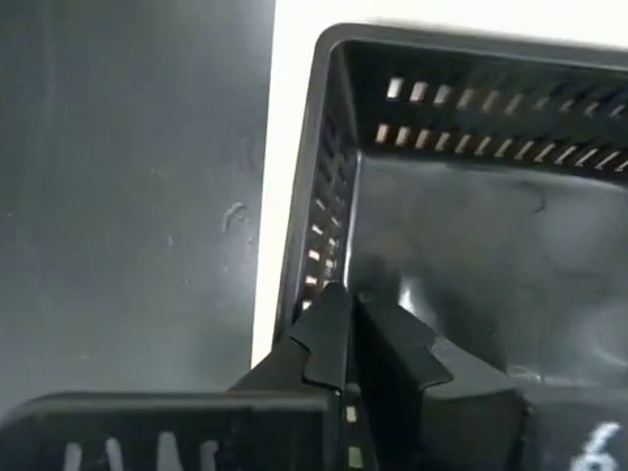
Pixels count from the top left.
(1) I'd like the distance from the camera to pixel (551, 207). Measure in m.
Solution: Around 0.17 m.
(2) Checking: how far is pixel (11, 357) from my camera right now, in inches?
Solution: The depth is 8 in.
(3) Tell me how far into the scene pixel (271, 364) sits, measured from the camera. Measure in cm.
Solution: Close to 7 cm.
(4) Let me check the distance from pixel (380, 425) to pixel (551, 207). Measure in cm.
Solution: They're about 13 cm apart.
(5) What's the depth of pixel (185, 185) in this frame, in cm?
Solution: Close to 21 cm.
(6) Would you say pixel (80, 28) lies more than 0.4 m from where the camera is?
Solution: No.
